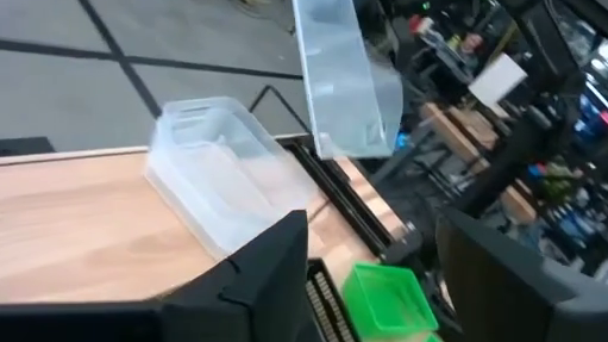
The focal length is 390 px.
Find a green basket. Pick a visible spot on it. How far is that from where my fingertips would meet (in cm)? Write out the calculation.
Where the fingertips would meet: at (372, 227), depth ~ 11.0 cm
Green basket: at (384, 298), depth ~ 67.9 cm
Ahead = object depth - fingertip depth = 67.9 - 11.0 = 56.9 cm
Right of the fingertips ~ 7.4 cm
Down from the fingertips ~ 22.5 cm
Straight-line distance = sqrt(ahead**2 + right**2 + down**2) = sqrt(56.9**2 + 7.4**2 + 22.5**2) = 61.6 cm
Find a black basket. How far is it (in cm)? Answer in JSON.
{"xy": [342, 340], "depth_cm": 54.8}
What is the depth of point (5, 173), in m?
0.40
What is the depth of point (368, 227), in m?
0.83
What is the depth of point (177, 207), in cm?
49.9
